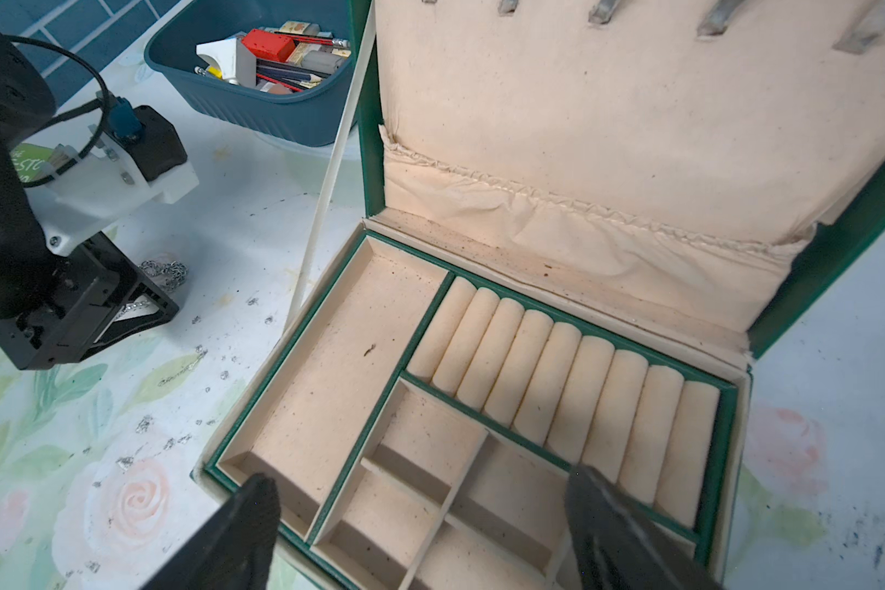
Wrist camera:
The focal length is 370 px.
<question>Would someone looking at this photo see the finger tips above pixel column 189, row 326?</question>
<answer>No.</answer>
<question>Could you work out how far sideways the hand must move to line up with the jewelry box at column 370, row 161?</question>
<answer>Left: 29 millimetres.</answer>
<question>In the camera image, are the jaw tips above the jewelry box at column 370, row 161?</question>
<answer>No.</answer>
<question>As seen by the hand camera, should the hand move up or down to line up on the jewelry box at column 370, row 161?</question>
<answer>Up.</answer>
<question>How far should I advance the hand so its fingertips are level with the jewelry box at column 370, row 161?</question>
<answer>~180 millimetres.</answer>
